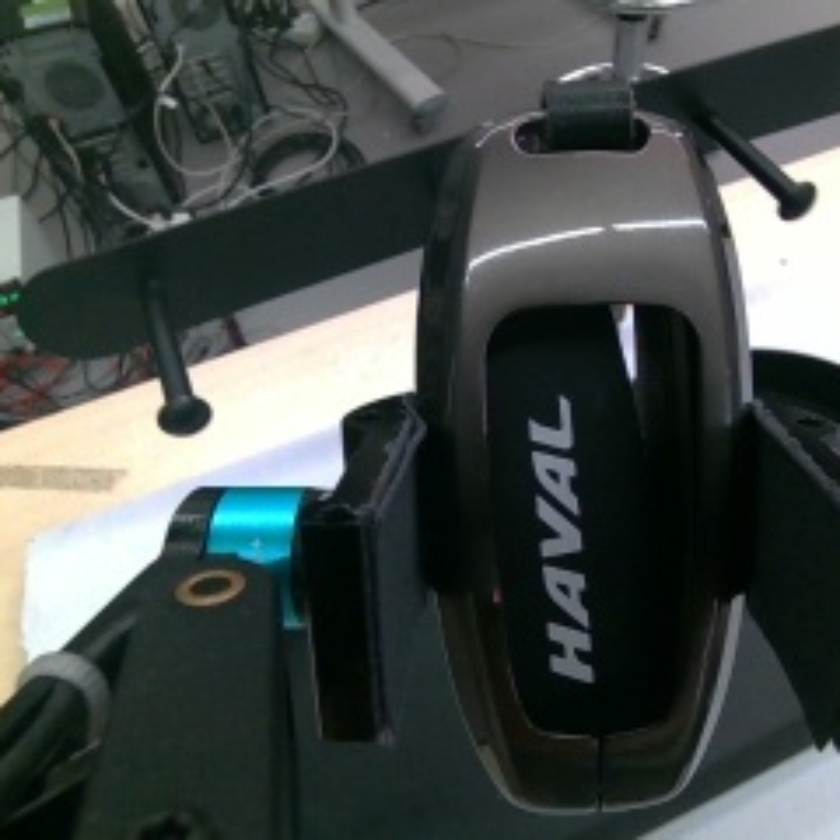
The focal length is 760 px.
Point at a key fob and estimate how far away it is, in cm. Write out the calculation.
Location: (582, 355)
Edges: (425, 460), (733, 460)
Apparent size = 733 - 425 = 308 px
Real size ≈ 3.3 cm
Distance from the camera = focal length · real size / apparent size = 760 · 3.3 / 308 = 8.1 cm
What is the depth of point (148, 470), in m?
0.37
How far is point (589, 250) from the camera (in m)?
0.07
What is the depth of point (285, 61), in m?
1.71
